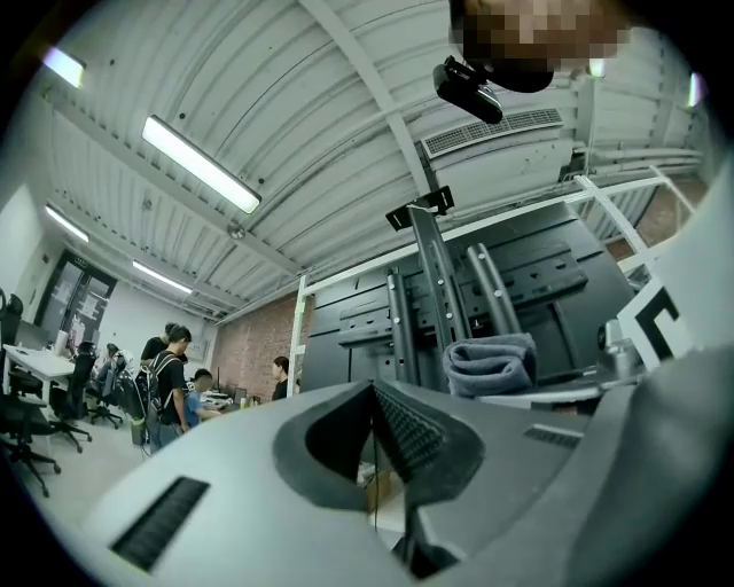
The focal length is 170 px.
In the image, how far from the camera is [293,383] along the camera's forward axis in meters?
0.90

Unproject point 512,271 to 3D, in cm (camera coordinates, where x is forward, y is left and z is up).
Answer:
(31.9, -32.2, 5.4)

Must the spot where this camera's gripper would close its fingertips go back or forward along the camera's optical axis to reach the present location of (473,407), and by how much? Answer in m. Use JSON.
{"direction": "back", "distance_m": 0.044}

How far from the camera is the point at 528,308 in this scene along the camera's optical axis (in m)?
0.29

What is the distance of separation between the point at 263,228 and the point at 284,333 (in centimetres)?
140.5

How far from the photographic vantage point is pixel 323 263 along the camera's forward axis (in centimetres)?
235.8

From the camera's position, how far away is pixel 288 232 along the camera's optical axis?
1.99 m

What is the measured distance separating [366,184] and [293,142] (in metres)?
0.75

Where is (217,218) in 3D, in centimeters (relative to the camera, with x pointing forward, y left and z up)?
(151.1, 170.6, 87.8)

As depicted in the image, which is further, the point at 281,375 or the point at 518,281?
the point at 281,375

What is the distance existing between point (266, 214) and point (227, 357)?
10.723 feet

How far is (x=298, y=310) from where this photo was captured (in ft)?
3.75

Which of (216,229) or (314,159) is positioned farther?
(216,229)

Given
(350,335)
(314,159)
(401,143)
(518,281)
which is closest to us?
(518,281)

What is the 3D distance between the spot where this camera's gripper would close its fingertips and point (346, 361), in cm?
49.5

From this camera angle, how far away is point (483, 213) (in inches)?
51.99

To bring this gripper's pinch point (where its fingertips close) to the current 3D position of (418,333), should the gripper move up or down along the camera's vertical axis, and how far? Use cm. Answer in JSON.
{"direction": "down", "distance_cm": 3.8}

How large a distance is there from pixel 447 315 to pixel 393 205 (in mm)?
1668

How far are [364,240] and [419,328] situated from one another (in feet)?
6.28

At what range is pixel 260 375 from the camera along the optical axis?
218.3cm

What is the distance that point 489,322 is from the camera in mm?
329

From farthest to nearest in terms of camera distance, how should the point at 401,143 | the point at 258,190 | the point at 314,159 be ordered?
the point at 258,190 > the point at 314,159 > the point at 401,143

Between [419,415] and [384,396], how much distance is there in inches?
1.23

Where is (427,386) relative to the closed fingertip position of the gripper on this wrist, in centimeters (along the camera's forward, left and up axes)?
(26.1, -13.4, -16.4)

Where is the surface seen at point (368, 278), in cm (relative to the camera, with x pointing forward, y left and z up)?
(71.8, -0.6, 7.2)

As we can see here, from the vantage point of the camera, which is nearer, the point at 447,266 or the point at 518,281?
the point at 518,281

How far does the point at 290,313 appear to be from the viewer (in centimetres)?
233.1
